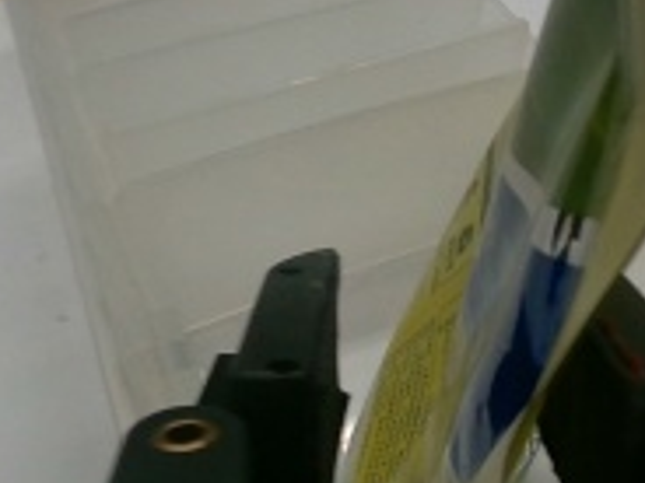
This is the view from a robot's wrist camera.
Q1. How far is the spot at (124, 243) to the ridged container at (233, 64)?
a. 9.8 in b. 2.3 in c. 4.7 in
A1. b

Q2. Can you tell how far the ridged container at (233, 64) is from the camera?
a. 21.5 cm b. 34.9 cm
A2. a

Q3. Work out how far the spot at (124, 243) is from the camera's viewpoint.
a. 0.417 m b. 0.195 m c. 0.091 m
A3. b

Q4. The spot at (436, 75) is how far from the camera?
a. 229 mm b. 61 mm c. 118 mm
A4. a

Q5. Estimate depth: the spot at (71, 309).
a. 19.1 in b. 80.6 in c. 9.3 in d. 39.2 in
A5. c

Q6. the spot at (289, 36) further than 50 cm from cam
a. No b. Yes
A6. a

